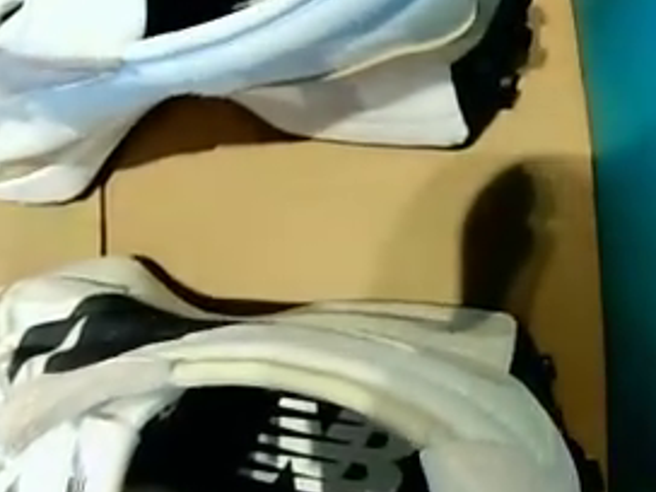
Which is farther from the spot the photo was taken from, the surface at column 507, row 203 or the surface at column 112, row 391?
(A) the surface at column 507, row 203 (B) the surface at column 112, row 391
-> A
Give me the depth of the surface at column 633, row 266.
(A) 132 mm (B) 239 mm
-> A
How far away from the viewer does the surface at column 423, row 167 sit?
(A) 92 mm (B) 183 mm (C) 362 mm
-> B
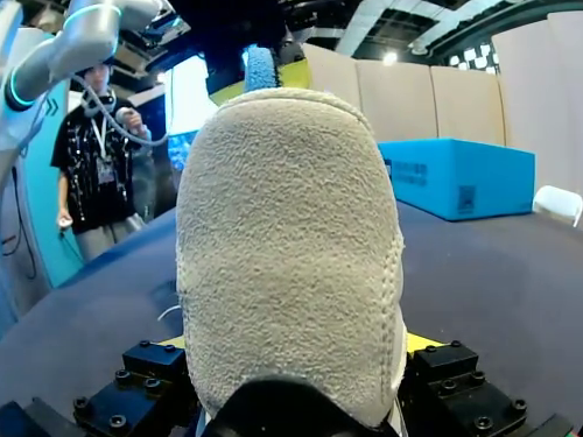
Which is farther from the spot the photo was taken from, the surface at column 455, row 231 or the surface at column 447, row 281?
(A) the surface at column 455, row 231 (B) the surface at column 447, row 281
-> A
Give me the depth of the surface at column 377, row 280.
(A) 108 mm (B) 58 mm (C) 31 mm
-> B
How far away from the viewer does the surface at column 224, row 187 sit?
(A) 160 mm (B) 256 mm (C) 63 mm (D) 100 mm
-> C
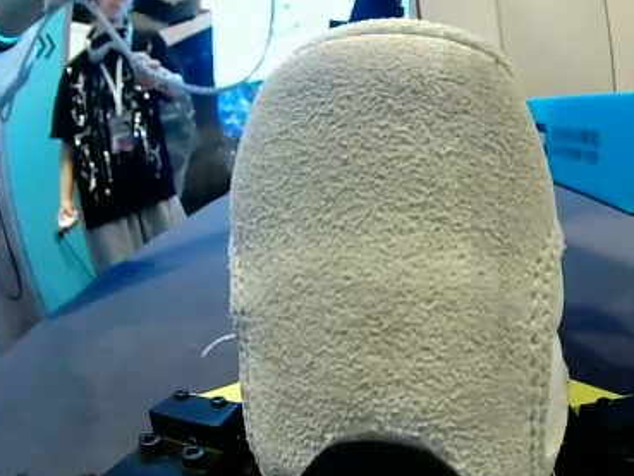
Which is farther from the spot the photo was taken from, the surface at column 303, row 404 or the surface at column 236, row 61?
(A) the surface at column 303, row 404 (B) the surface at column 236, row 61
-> B
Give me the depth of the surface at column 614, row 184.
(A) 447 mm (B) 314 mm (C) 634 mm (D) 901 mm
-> B
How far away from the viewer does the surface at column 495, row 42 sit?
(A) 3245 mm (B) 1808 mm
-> B
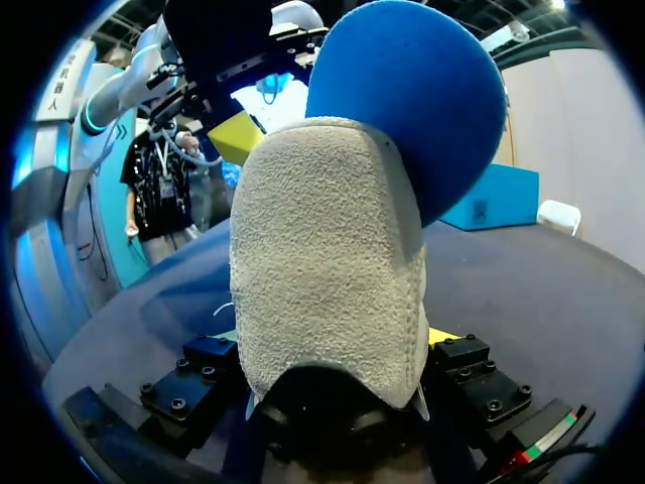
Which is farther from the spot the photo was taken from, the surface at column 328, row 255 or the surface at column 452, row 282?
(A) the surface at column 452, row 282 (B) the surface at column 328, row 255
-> A
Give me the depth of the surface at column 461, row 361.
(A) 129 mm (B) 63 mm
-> B
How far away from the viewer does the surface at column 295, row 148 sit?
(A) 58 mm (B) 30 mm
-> A
